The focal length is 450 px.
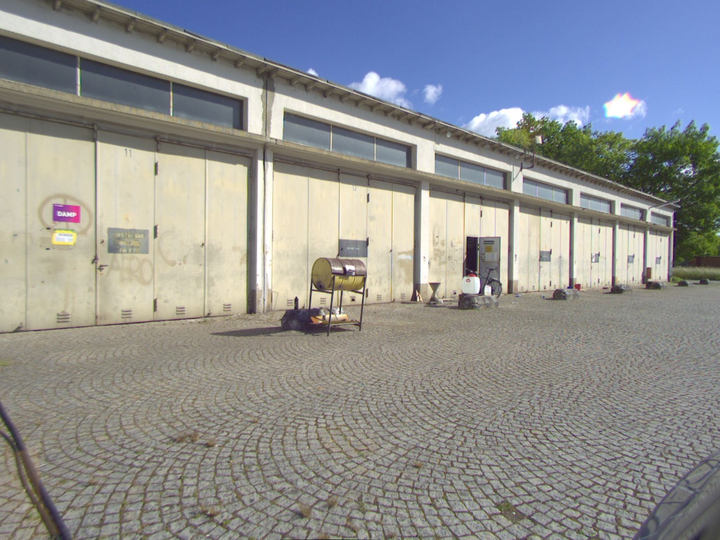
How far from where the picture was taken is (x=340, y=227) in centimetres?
1215

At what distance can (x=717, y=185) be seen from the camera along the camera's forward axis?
118 ft

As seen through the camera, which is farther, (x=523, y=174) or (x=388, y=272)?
(x=523, y=174)

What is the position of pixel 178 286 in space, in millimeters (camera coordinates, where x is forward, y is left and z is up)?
(9081, 3787, -342)

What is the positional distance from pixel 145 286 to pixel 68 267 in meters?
1.40

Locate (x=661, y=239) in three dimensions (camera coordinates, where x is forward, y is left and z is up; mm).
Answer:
(33116, -21262, 2098)

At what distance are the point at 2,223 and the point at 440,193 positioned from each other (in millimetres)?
12039

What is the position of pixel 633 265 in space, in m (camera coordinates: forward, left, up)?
(29.11, -16.99, 0.25)

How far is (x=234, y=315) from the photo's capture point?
9887 mm

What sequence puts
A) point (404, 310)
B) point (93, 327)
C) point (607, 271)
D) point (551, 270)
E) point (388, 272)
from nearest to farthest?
point (93, 327), point (404, 310), point (388, 272), point (551, 270), point (607, 271)

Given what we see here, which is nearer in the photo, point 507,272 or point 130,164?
point 130,164

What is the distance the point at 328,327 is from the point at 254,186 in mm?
3951

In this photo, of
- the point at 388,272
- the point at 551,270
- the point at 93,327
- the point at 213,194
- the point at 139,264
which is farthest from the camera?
the point at 551,270

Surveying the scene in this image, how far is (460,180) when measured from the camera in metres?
15.3

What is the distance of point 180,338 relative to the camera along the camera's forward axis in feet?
23.9

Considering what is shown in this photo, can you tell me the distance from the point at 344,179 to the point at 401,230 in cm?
269

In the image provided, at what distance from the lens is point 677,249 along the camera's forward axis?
3535cm

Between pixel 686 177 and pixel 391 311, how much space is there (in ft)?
120

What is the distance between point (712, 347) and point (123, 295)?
10639mm

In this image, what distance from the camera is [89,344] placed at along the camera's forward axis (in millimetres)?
6553

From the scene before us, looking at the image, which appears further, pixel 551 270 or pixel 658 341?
pixel 551 270

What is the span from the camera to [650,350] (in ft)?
25.3

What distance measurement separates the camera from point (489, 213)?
17.4m
